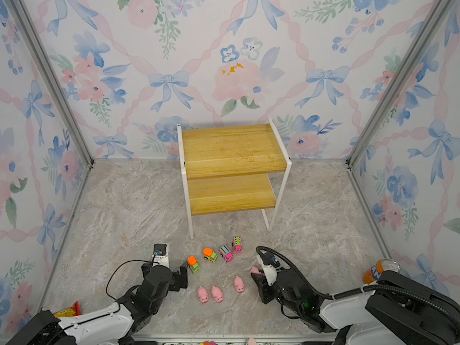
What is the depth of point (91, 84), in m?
0.980
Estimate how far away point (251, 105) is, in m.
1.053
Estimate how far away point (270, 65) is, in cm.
93.2
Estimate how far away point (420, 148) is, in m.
0.876
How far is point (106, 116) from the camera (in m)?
1.086
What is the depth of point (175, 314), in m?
0.832
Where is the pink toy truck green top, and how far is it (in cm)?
(238, 247), 93.3 cm
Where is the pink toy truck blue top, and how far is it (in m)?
(224, 251), 0.922 m
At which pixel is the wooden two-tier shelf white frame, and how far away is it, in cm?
(222, 164), 76.1 cm
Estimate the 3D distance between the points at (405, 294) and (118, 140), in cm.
107.7
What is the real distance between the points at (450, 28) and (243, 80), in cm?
58.8
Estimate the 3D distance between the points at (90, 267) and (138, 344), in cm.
30.2
